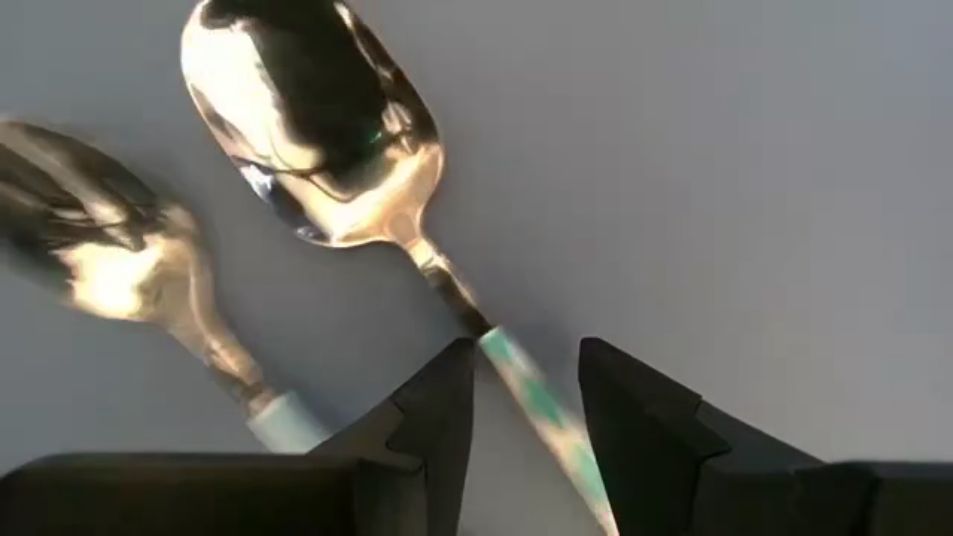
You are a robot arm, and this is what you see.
- Wrist image vertical direction from the tool axis for the silver spoon at (311, 121): up
- L/R offset from the gripper to the silver spoon at (311, 121): 4.1 centimeters left
